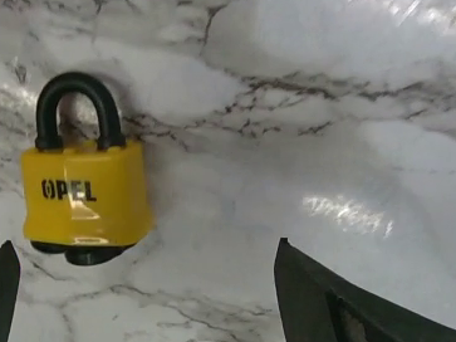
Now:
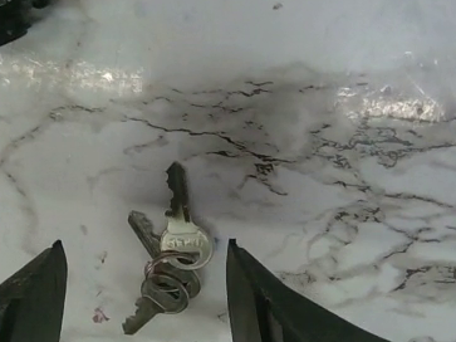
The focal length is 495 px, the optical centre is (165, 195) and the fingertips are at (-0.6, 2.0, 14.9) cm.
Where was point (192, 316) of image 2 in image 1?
out of view
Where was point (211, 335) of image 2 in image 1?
out of view
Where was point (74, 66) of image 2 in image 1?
[139, 264]
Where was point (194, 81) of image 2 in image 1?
[221, 296]
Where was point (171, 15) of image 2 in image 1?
[216, 256]
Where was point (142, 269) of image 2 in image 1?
out of view
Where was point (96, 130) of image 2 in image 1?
[141, 305]
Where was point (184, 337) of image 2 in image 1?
out of view
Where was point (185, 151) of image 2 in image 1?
[201, 335]
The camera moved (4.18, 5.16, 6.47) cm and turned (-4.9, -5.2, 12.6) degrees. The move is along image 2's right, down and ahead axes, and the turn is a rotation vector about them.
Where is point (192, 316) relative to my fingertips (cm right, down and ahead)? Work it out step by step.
In image 1: out of view, so can't triangulate
Estimated depth ≈ 19.5 cm
Right of the camera = (x − centre x) × depth ÷ focal length = (192 − 165) × 19.5 ÷ 495 = 1.1 cm
Down from the camera = (y − centre y) × depth ÷ focal length = (316 − 195) × 19.5 ÷ 495 = 4.8 cm
From the fingertips = (right, down, depth) − fingertips = (1.1, 4.8, 19.5) − (-0.6, 2.0, 14.9) = (1.7, 2.8, 4.6) cm
Between the fingers? no
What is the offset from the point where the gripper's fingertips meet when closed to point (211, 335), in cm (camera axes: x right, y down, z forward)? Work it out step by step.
In image 1: out of view, so can't triangulate
Estimated depth ≈ 19.9 cm
Right of the camera = (x − centre x) × depth ÷ focal length = (211 − 165) × 19.9 ÷ 495 = 1.8 cm
Down from the camera = (y − centre y) × depth ÷ focal length = (335 − 195) × 19.9 ÷ 495 = 5.6 cm
From the fingertips = (right, down, depth) − fingertips = (1.8, 5.6, 19.9) − (-0.6, 2.0, 14.9) = (2.4, 3.6, 5.0) cm
Between the fingers? no
